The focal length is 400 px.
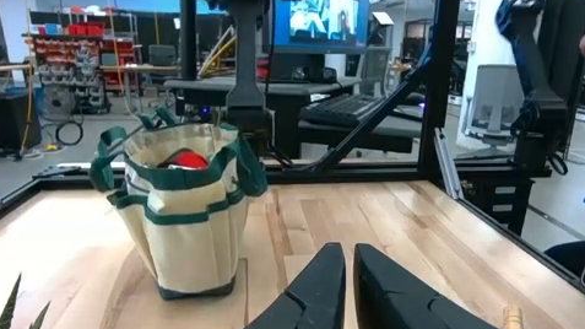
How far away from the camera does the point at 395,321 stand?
0.07 meters

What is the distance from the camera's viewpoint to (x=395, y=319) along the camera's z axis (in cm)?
6.7

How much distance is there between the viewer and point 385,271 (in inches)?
3.27

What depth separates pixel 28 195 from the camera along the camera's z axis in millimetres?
576

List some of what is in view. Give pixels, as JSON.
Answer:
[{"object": "bag", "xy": [182, 225]}]

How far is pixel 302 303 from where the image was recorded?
0.07m

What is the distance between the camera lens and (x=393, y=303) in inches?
2.74
